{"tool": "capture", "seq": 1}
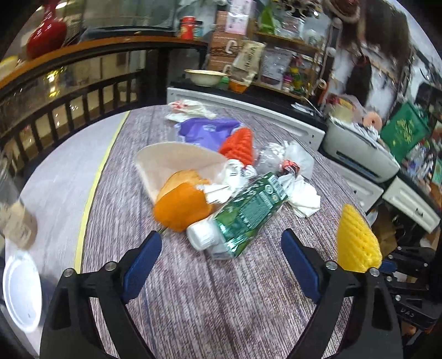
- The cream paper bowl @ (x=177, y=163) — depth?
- 208 millimetres
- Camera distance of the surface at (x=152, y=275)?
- 156 millimetres
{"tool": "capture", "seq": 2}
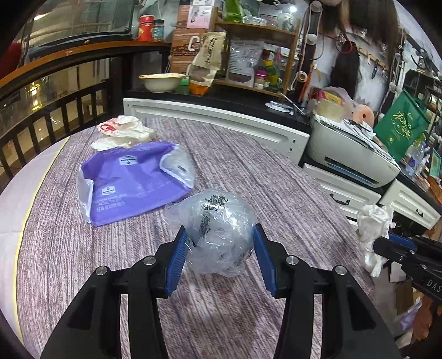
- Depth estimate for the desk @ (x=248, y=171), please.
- 295 millimetres
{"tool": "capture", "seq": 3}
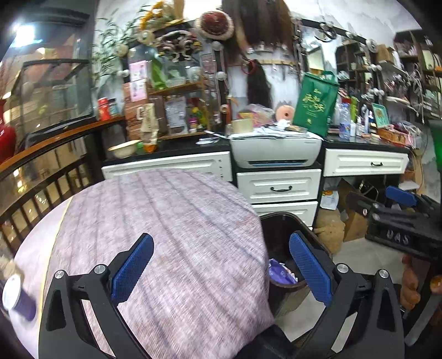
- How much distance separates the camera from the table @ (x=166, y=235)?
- 306 millimetres
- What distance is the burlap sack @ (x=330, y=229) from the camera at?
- 882 millimetres
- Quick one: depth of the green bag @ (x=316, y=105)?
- 691 millimetres
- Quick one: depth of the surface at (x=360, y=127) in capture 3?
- 750 millimetres
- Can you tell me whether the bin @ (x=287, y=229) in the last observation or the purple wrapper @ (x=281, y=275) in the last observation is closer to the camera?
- the purple wrapper
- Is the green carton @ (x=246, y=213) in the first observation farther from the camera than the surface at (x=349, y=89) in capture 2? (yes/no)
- no
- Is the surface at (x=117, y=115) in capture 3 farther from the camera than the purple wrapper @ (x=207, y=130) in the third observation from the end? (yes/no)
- yes
